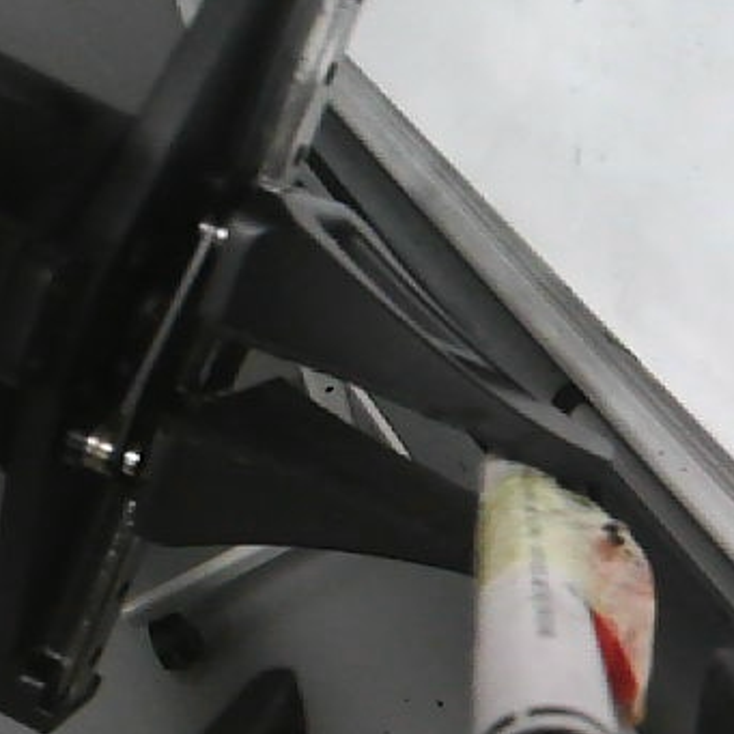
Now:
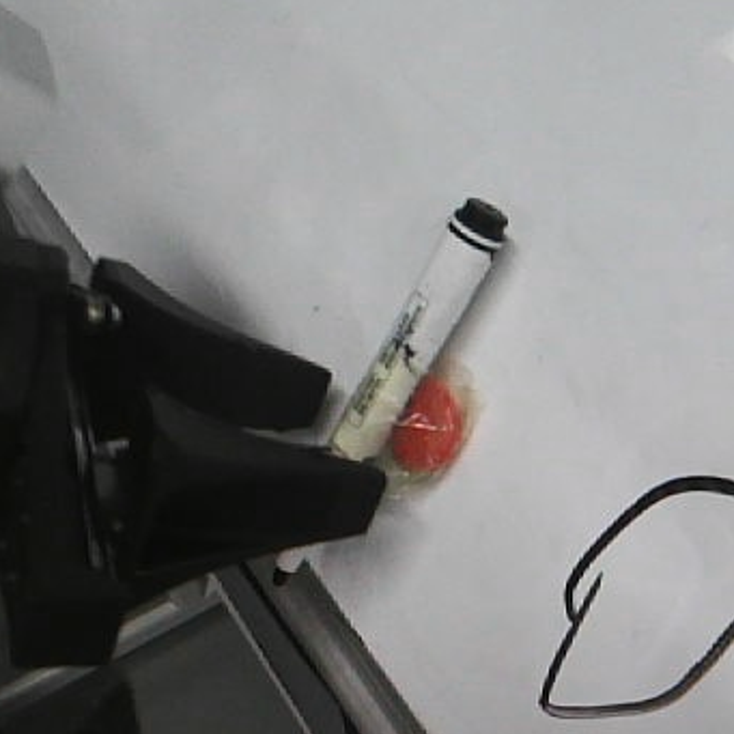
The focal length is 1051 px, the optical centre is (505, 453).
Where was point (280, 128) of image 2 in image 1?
out of view
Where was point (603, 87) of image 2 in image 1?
out of view
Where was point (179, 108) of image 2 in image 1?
out of view
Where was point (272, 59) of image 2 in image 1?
out of view
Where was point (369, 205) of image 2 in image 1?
out of view
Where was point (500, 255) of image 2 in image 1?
out of view
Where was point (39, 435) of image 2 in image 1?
moved
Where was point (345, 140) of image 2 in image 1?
out of view
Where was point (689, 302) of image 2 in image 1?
out of view
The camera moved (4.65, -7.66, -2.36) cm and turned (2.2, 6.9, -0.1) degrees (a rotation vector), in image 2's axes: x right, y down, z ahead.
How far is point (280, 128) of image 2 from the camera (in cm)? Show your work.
In image 1: out of view, so can't triangulate
Estimated depth ≈ 36.7 cm
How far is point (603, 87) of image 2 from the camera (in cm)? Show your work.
In image 1: out of view, so can't triangulate
Estimated depth ≈ 27.3 cm
